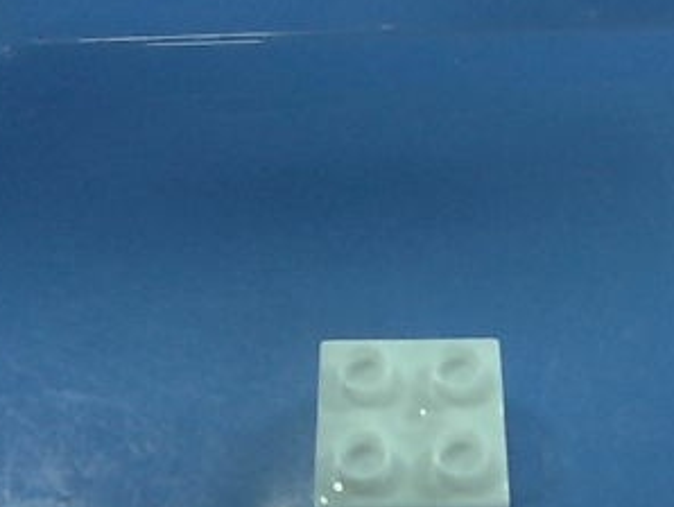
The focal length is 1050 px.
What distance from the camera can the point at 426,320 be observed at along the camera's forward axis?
212 millimetres

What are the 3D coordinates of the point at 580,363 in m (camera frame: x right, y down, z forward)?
(0.048, 0.022, 0.204)

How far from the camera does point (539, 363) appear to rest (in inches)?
8.04

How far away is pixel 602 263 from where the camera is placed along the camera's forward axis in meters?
0.217

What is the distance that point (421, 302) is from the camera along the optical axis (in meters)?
0.214

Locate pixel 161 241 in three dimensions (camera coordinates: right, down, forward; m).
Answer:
(-0.036, -0.003, 0.226)

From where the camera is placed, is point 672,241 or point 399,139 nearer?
point 672,241

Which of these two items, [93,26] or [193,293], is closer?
[193,293]

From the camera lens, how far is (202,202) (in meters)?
0.232

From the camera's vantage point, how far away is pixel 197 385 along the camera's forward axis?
20.6cm

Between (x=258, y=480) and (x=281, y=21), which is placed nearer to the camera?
(x=258, y=480)

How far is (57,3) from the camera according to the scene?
253 mm

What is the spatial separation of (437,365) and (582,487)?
3.7cm

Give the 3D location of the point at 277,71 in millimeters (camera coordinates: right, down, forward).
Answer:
(-14, -43, 253)

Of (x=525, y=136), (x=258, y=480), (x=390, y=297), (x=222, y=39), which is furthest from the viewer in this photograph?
(x=222, y=39)

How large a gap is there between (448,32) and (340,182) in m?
0.053

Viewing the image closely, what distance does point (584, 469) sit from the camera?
0.626 ft

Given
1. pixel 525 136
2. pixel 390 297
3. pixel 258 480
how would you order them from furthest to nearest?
1. pixel 525 136
2. pixel 390 297
3. pixel 258 480

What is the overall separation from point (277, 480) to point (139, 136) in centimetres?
9.0

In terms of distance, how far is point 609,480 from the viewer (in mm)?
189

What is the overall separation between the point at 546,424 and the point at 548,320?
0.077ft

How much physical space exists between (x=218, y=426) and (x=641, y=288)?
0.295 feet

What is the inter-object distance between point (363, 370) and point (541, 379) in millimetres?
40
